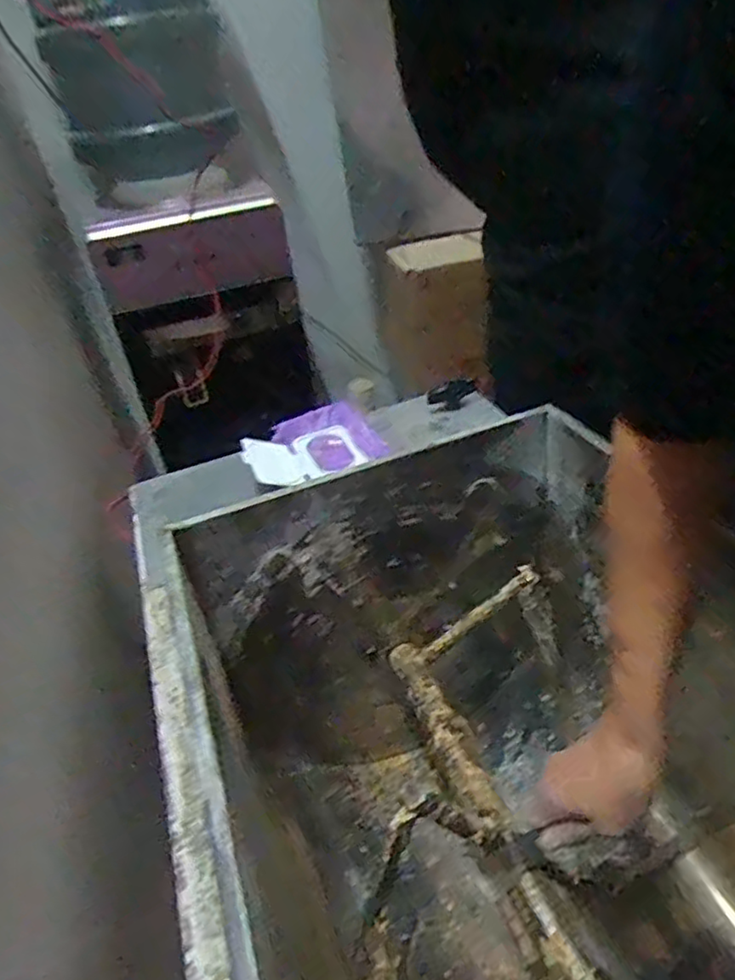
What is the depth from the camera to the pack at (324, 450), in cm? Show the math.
Opposite edges: (250, 469), (371, 426)
Physical span across the view ≈ 13.4 cm
Apparent span = √((371 − 250)² + (469 − 426)²) = 128 px
Focal length ≈ 650 px
Depth = focal length × physical span ÷ apparent span = 650 × 13.4 ÷ 128 = 68.0 cm
